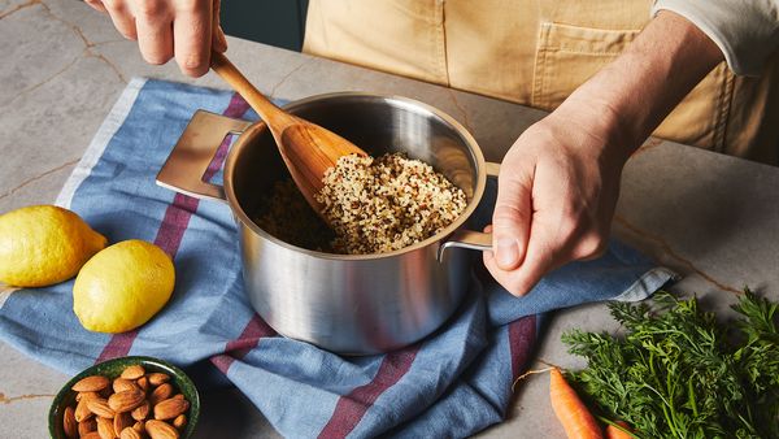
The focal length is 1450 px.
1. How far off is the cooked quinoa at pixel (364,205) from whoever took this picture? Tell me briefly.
Close to 42.9 in.
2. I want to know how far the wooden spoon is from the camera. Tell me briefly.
The depth is 42.7 in.
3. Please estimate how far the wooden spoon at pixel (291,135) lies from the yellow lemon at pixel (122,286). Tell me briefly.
Estimated: 6.6 in.
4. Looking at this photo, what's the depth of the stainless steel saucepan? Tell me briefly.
That's 39.1 in.
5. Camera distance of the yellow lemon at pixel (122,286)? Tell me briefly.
About 41.9 in.
